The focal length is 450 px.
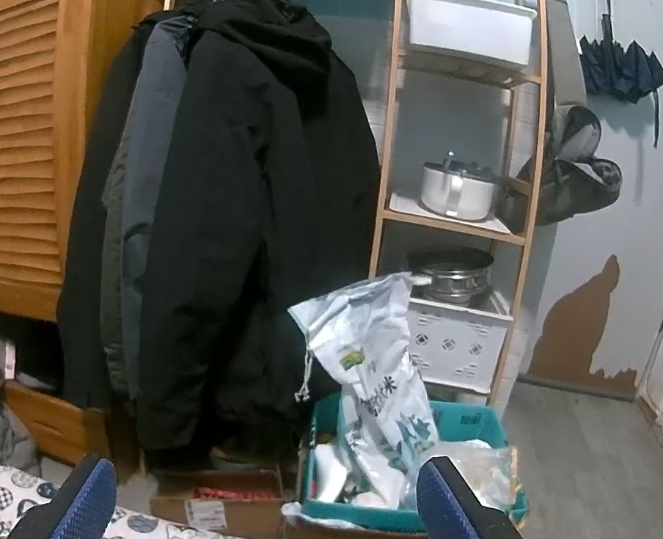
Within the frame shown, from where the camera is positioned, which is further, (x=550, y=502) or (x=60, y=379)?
(x=550, y=502)

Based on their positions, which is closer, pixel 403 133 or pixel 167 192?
pixel 167 192

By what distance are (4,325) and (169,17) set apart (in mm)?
858

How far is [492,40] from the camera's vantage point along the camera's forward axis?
2.217 ft

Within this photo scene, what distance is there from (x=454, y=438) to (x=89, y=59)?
95.7cm

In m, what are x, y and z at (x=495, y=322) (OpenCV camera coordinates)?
(0.308, 0.089, 0.806)

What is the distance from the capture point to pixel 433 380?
856 mm

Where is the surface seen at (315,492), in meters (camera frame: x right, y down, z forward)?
(-0.018, 0.336, 0.629)

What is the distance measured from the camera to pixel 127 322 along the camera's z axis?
0.657m

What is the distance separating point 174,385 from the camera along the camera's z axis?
2.147ft

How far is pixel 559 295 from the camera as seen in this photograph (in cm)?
159.2

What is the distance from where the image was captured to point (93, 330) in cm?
68.8

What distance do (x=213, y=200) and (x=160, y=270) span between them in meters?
0.126

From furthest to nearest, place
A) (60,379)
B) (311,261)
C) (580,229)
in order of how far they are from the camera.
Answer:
(580,229) > (60,379) > (311,261)

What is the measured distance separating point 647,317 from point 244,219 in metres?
1.719

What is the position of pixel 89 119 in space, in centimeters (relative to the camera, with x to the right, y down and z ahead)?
(-40.1, -27.6, 67.5)

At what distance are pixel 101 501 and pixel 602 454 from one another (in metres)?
1.682

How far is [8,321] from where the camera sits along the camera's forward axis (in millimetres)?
955

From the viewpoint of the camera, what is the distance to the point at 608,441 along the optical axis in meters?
1.364

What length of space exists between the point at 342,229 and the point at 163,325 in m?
0.375

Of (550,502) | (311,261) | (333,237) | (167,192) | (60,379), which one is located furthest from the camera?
(550,502)

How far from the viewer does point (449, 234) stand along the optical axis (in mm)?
1073

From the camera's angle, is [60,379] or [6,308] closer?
[6,308]
